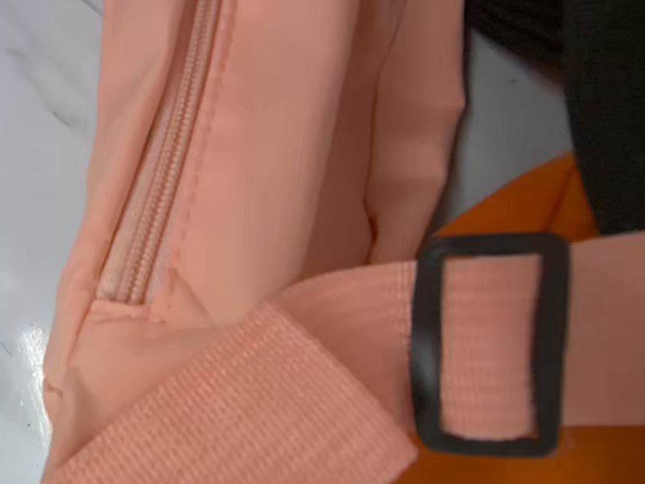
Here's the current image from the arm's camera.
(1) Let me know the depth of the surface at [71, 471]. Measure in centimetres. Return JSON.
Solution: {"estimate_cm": 7.7}
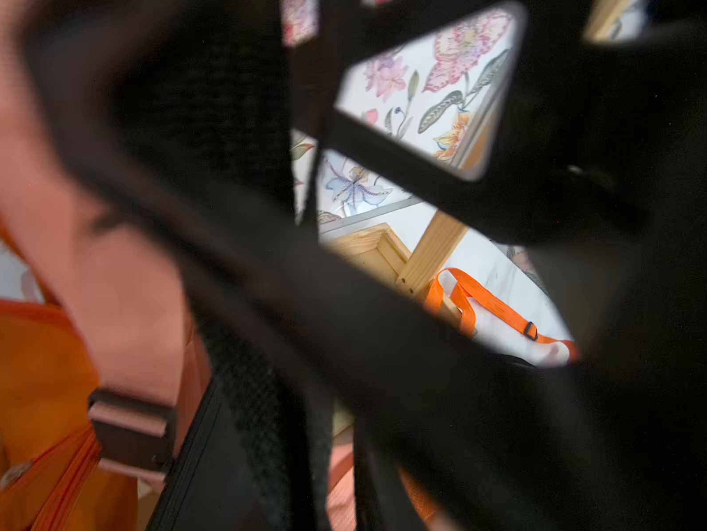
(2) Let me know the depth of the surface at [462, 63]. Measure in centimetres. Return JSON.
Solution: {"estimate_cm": 54.8}
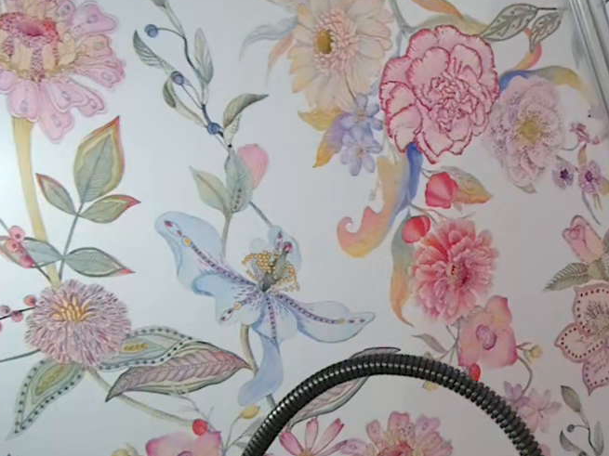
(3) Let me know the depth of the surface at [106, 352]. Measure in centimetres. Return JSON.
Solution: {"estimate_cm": 77.9}
